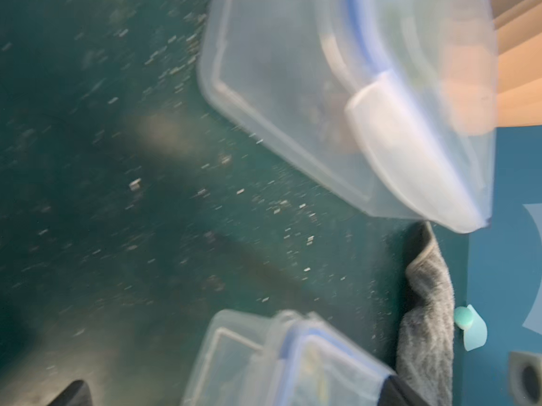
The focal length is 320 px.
The approach-axis offset between the TCP and the grey cloth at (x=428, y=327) is 17.2 cm.
The grey cloth is positioned to the gripper's right.
